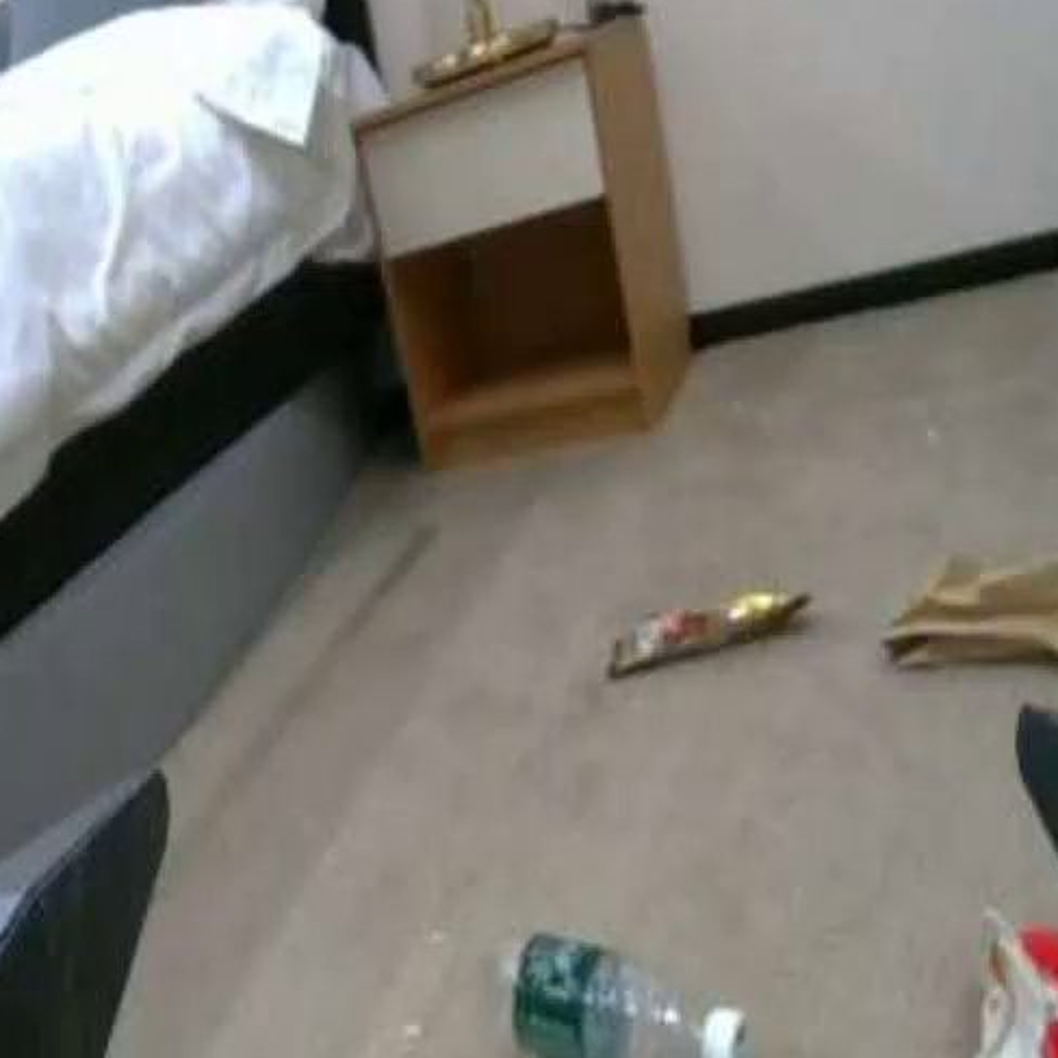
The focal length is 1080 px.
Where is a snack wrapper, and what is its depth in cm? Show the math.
Position in the image: (762, 614)
Opposite edges: (613, 652), (809, 599)
Span in pixels = sqrt((809 - 613)**2 + (652 - 599)**2) = 203 px
True span ~ 19.7 cm
Depth = focal length * true span / span in pixels = 1080 * 19.7 / 203 = 104.8 cm
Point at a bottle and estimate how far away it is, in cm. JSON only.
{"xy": [595, 1011], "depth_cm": 66.3}
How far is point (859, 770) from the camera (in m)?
0.849
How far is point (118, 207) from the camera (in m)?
1.199
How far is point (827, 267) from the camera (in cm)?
175.3
